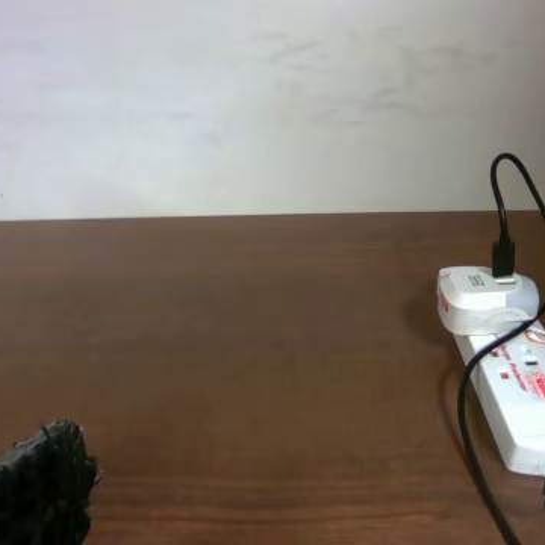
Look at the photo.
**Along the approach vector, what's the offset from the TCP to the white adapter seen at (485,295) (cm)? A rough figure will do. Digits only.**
24

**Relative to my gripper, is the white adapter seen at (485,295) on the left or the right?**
right

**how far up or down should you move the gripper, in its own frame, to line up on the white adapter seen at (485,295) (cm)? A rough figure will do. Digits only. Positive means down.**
9

